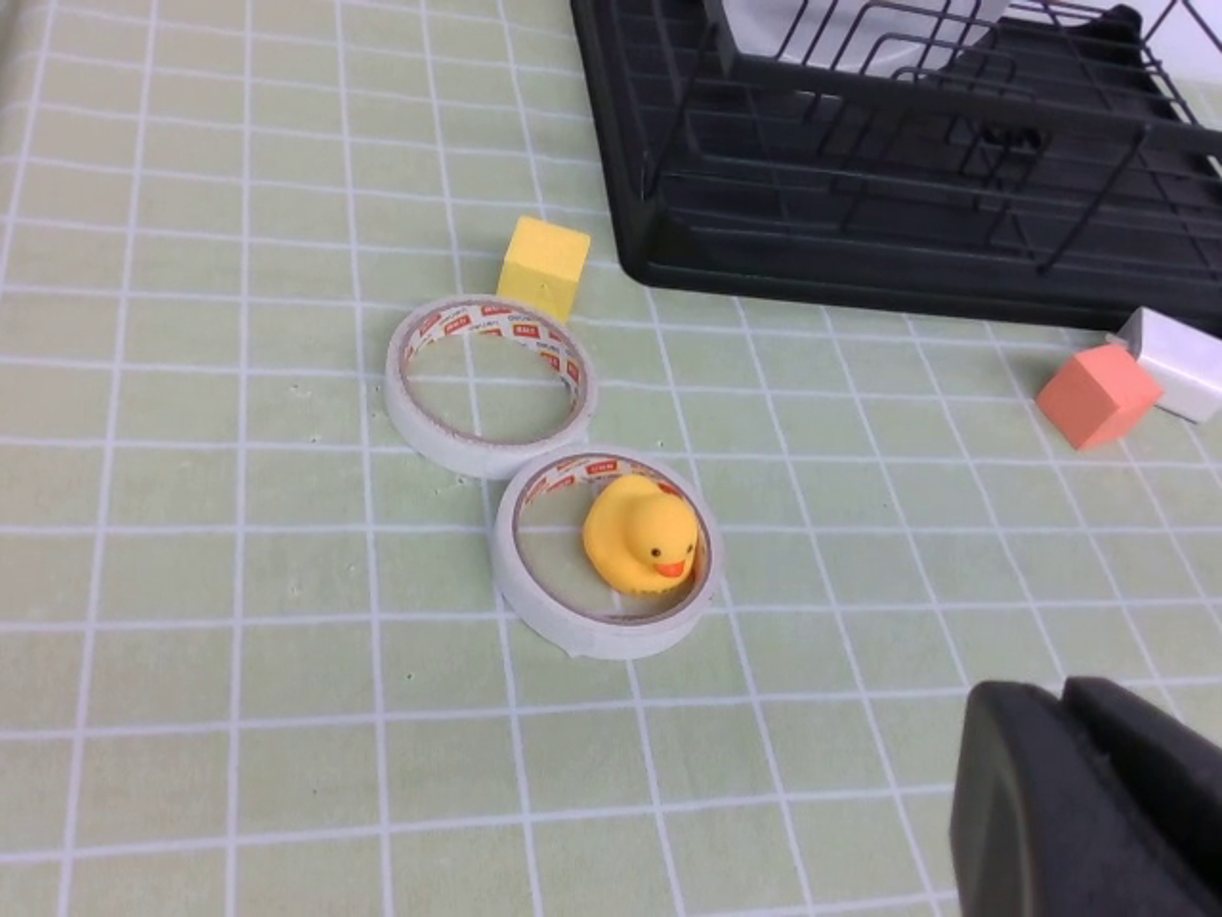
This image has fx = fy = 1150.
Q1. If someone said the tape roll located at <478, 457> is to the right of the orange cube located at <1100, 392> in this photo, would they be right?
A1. No

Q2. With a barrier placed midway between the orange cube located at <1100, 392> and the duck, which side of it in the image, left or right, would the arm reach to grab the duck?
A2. Left

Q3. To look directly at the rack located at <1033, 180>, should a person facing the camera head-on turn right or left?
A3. Left

